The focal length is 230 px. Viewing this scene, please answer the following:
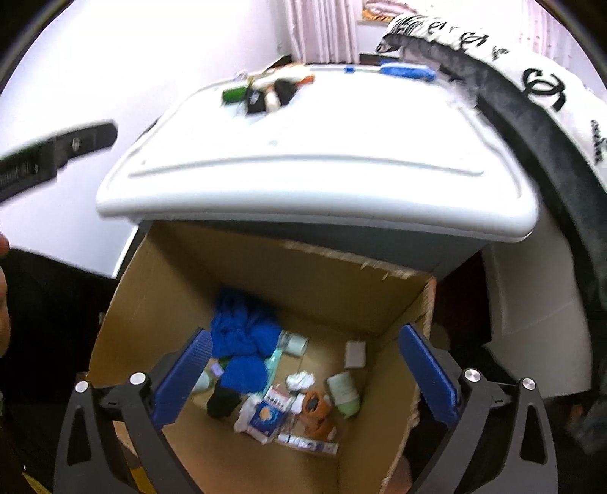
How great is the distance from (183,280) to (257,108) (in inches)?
11.99

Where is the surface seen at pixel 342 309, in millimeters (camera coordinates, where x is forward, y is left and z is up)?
(339, -54, -67)

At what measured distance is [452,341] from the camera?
15.61 inches

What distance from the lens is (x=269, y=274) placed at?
31.4 centimetres

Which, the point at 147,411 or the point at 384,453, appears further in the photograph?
the point at 384,453

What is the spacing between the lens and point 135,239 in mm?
575

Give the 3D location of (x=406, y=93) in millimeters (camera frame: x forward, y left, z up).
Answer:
(296, -174, 293)

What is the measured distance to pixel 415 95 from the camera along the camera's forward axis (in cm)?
29.2

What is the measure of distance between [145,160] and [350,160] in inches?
12.48

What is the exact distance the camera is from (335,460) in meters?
0.330

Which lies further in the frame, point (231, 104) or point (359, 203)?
point (231, 104)

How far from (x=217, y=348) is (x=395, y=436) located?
0.390 m

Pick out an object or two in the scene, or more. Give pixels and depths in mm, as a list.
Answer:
- blue cloth (243, 342): 406 mm
- cardboard box (266, 266): 289 mm

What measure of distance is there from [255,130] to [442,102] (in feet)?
1.057

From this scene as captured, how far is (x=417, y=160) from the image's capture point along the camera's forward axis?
20.2 cm

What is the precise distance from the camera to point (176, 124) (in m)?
0.337

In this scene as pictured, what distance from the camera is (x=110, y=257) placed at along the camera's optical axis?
49.5cm

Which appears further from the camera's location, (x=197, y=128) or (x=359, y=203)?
(x=197, y=128)
